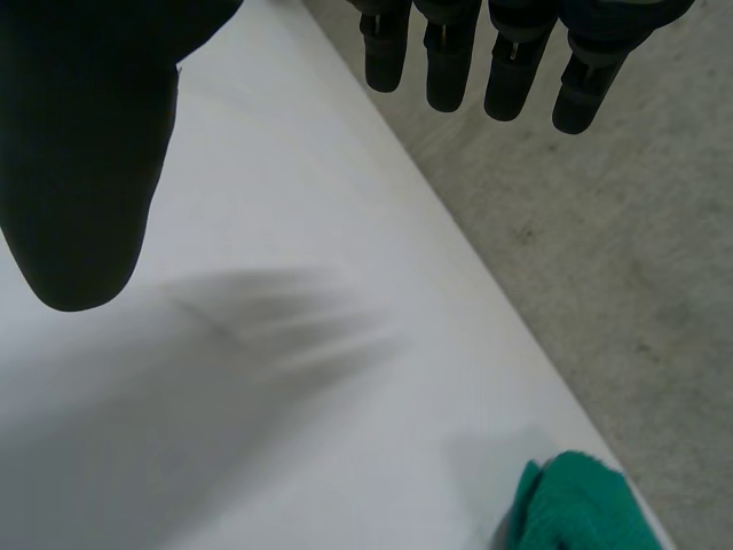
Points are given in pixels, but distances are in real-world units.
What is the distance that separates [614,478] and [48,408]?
410mm

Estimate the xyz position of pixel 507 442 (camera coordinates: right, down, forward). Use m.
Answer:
(0.120, 0.142, 0.372)

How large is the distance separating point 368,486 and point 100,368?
0.463 feet

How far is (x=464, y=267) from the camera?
1.895 feet

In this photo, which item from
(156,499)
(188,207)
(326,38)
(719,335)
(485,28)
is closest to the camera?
(156,499)

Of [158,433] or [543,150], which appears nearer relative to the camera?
[158,433]

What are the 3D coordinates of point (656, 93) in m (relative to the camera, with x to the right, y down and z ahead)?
(0.357, -0.216, 0.542)

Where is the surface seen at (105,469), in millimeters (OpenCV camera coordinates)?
(-88, 68, 153)

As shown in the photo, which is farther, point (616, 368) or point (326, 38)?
point (326, 38)

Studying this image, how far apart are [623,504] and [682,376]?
10.89 inches

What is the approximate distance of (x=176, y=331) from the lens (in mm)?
205

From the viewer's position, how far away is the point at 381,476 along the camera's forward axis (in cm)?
24.4

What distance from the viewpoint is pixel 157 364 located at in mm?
189

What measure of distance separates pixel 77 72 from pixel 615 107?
2.111 feet

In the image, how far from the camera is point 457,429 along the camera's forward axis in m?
0.327

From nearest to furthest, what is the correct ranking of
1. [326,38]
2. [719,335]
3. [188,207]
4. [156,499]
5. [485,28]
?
[156,499] < [188,207] < [719,335] < [485,28] < [326,38]

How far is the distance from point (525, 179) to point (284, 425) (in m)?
0.528

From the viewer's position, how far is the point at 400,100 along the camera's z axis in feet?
2.372

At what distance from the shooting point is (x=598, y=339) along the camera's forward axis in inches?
23.13

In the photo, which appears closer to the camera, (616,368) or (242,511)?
(242,511)

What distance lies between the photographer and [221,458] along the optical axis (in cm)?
18.4

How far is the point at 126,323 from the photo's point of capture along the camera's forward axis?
19.0 centimetres

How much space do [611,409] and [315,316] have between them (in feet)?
1.598
